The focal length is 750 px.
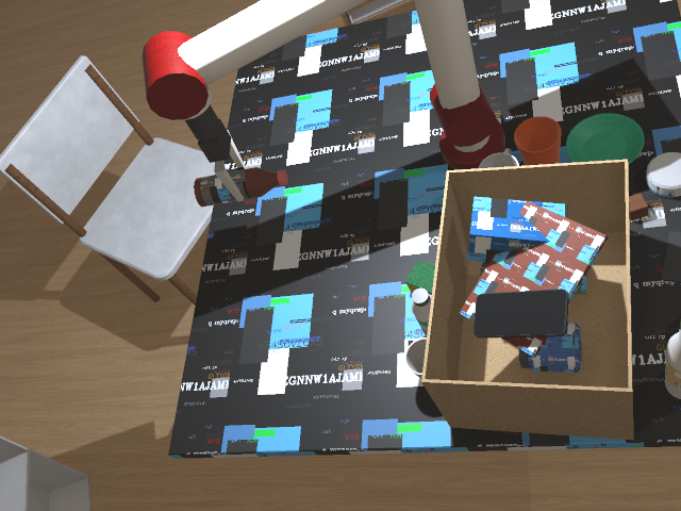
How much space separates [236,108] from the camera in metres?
1.951

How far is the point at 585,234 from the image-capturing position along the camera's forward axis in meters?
1.213

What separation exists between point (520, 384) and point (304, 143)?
90.4 cm

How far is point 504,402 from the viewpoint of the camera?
46.56 inches

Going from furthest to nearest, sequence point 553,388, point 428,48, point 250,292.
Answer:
1. point 250,292
2. point 428,48
3. point 553,388

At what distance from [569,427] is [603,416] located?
0.083 meters

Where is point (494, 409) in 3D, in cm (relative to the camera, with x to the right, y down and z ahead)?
(24.7, 24.7, 121.7)

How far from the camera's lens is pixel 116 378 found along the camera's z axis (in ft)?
8.651

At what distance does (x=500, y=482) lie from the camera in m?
2.043

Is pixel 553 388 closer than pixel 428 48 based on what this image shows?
Yes

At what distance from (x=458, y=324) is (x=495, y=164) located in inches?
13.26

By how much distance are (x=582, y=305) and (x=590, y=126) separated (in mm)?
401

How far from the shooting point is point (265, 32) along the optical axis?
4.059 feet

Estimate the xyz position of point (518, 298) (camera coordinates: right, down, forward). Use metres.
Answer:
(0.288, 0.070, 1.226)

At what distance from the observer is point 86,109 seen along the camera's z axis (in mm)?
2261

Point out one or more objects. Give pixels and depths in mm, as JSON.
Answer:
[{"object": "can", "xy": [671, 175], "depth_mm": 1413}, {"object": "block", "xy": [637, 207], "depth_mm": 1404}, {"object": "phone", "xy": [521, 314], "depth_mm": 1213}]

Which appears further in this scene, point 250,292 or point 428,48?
point 250,292

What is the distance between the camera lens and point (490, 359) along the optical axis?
137.9 cm
